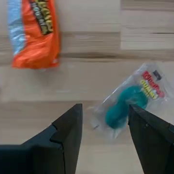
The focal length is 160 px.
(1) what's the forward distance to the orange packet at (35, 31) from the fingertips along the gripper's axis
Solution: 1.1 in.
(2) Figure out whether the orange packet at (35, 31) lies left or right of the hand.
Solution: Left.
